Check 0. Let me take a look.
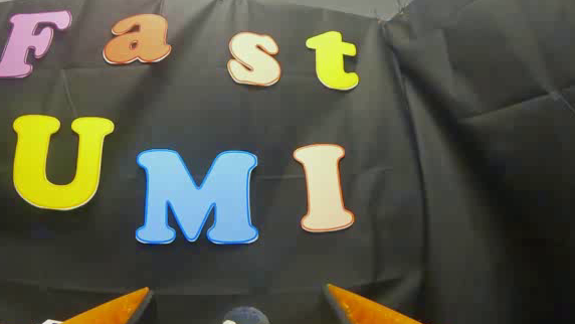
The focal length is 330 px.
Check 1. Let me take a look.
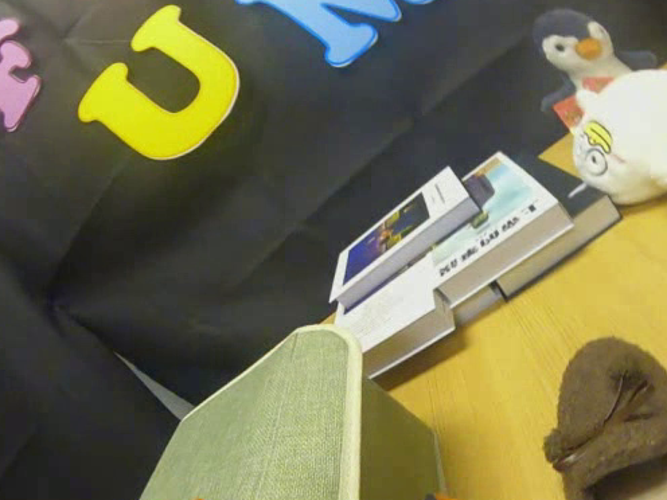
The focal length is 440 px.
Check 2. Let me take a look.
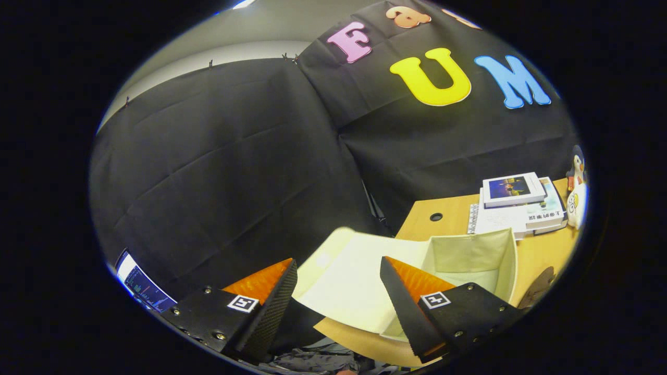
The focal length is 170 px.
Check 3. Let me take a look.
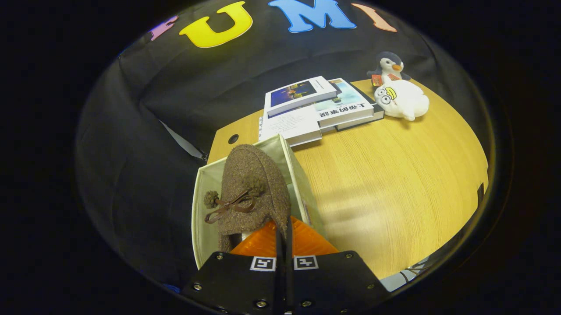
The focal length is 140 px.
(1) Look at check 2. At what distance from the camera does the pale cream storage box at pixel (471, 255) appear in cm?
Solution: I'd estimate 25.9 cm.
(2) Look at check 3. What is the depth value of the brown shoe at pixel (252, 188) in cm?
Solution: The depth is 13.6 cm.
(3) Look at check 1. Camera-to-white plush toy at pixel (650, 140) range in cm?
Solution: I'd say 33.6 cm.
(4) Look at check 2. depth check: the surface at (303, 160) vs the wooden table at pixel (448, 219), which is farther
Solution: The surface at (303, 160).
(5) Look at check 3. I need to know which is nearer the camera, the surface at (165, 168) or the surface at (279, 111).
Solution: It looks like the surface at (279, 111) is nearer.
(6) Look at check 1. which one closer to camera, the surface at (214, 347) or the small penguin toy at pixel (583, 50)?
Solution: the small penguin toy at pixel (583, 50)
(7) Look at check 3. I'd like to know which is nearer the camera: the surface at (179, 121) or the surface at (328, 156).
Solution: The surface at (328, 156) is closest.
